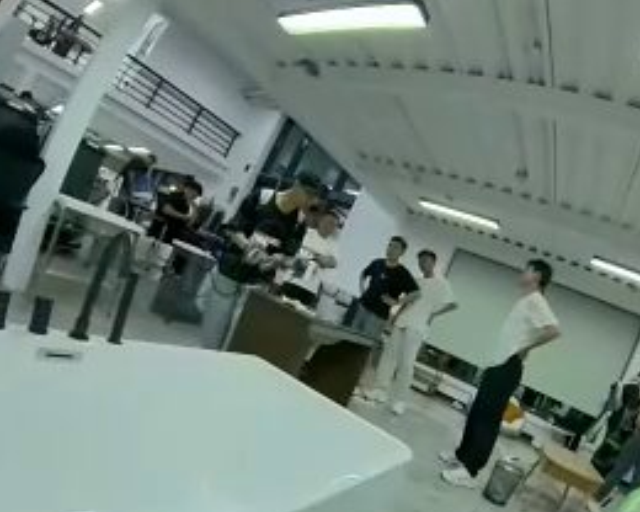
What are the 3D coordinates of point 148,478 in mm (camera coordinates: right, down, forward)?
(-271, 312, 485)

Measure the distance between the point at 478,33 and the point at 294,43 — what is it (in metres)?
1.878

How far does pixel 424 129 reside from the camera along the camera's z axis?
13.204 ft

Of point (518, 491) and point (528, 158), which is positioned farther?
point (528, 158)

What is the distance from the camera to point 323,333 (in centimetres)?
200.4

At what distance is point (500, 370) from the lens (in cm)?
237.6

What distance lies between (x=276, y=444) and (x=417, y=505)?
4.853 ft

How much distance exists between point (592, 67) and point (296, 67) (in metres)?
2.937

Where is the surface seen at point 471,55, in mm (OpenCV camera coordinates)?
(1036, -1547, 2578)

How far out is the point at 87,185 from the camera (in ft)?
11.284

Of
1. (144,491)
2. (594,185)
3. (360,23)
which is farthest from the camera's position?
(594,185)

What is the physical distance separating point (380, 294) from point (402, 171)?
215.6cm

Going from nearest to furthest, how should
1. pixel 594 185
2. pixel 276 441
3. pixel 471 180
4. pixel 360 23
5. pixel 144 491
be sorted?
pixel 144 491 < pixel 276 441 < pixel 360 23 < pixel 594 185 < pixel 471 180

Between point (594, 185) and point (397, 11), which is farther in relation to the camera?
point (594, 185)

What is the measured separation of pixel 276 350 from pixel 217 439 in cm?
122.3

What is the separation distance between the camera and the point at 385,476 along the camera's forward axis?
800mm

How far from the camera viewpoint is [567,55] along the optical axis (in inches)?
80.01

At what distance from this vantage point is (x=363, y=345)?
2.416 meters

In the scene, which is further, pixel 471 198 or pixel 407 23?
pixel 471 198

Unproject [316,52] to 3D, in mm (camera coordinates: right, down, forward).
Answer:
(-93, -1970, 3610)

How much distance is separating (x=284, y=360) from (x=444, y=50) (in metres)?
2.538

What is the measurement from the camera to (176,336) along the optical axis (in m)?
3.460

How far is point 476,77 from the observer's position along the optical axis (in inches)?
108.35
